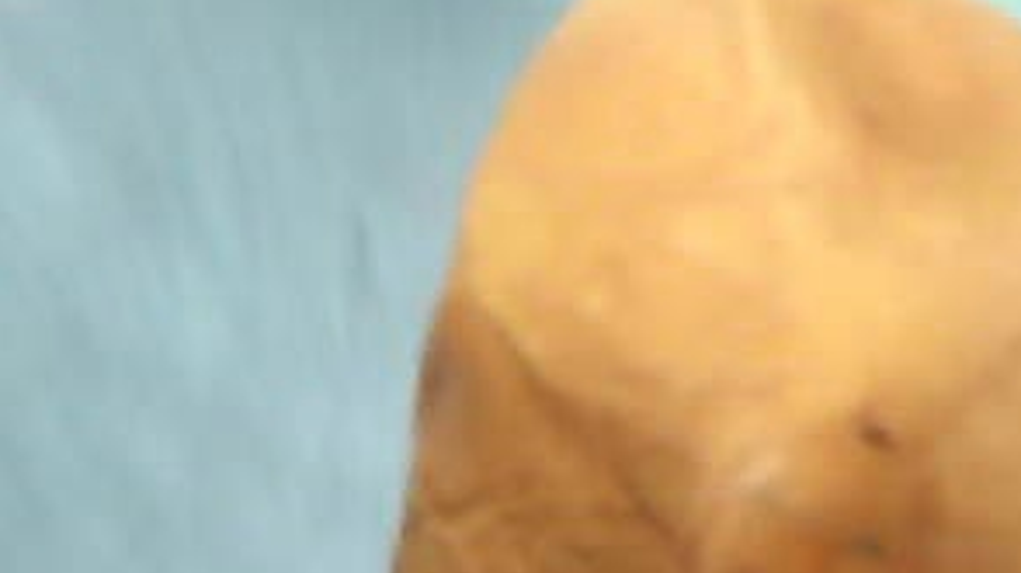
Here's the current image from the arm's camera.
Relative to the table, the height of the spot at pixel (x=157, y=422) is 0.0 centimeters.
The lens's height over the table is 23.7 centimeters.
